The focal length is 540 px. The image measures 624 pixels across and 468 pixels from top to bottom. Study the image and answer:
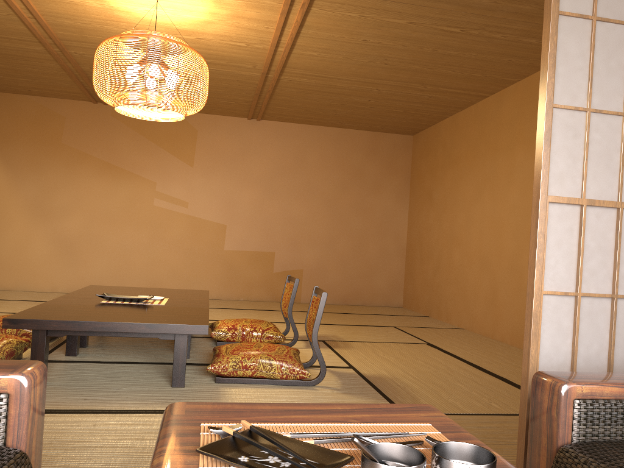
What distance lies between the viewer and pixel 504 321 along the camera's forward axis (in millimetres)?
5155

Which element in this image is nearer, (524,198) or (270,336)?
(270,336)

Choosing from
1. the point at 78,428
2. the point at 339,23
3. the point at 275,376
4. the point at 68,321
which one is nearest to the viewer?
the point at 78,428

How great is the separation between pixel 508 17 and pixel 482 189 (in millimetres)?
2209

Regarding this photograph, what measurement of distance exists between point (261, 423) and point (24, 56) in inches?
223

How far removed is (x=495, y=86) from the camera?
535 cm

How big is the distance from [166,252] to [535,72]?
16.1 ft

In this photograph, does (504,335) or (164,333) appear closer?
(164,333)

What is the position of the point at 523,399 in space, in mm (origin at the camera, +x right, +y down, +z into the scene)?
(665, 487, 1703)

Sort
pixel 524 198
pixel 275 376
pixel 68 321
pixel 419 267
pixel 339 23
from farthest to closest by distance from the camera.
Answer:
pixel 419 267 > pixel 524 198 > pixel 339 23 > pixel 275 376 > pixel 68 321

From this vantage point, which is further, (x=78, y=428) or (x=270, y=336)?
(x=270, y=336)

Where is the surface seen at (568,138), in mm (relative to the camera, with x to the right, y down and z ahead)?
(1371, -567, 2885)

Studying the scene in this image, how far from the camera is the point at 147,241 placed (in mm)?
7177

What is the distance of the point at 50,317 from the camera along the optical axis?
2771mm

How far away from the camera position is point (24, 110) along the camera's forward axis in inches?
271

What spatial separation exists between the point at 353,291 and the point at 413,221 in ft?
4.28

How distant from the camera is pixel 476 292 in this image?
5.71 metres

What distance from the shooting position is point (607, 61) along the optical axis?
3075 millimetres

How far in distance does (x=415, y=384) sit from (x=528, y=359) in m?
1.68

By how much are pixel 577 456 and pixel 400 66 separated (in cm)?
434

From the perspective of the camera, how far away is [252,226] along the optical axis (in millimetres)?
7435

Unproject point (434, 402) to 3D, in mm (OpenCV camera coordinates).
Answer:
(665, 854, 2927)

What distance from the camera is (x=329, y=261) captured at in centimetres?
764
